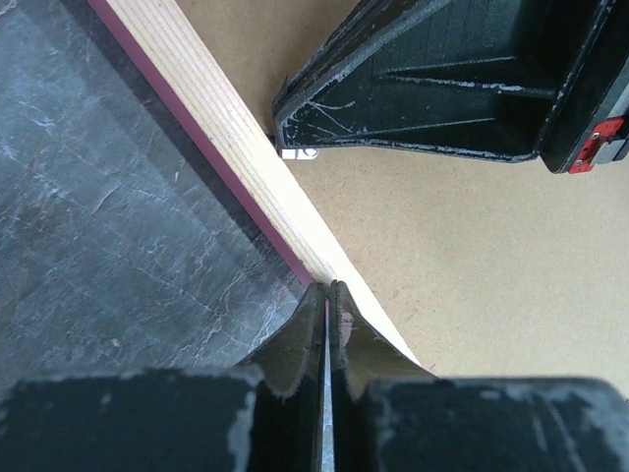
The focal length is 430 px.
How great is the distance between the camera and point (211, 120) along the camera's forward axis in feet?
0.40

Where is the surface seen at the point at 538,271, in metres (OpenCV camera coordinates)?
(0.121, 0.019, 0.225)

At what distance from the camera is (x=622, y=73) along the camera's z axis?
0.10m

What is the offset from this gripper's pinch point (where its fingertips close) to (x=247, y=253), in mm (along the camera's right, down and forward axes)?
(-28, -13, 6)

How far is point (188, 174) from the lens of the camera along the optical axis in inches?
5.57

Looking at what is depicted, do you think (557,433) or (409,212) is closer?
(557,433)

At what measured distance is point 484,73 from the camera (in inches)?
4.53

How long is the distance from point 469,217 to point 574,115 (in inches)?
3.47

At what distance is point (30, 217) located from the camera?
0.405 ft

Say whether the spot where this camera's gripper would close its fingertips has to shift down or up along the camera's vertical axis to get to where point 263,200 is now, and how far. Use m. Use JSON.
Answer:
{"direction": "up", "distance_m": 0.030}

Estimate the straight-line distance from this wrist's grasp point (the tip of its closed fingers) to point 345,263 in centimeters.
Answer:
1.2

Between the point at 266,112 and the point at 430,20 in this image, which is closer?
the point at 430,20

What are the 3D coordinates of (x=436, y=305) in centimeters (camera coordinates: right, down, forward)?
(5.6, 3.2, 19.3)

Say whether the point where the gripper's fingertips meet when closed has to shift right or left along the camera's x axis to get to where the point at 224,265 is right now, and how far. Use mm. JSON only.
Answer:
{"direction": "left", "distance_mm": 36}

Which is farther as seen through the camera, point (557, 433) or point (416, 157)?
point (416, 157)

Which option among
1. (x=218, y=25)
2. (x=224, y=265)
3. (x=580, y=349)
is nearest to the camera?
(x=218, y=25)

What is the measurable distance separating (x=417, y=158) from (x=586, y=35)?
83 mm

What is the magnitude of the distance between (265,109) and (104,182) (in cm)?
5.5

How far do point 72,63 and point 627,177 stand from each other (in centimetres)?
29.4

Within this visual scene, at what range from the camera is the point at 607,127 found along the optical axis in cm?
10.9

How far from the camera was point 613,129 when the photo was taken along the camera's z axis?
0.11 meters

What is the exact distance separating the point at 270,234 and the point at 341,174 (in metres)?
0.04

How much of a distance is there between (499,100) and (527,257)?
0.394 feet

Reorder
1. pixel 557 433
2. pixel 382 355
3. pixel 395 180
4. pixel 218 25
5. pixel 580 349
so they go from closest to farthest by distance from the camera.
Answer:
pixel 557 433 < pixel 382 355 < pixel 218 25 < pixel 395 180 < pixel 580 349

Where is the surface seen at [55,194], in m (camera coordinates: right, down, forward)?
(-0.075, -0.012, 0.126)

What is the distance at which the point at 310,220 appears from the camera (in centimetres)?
14.1

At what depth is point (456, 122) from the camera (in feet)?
0.43
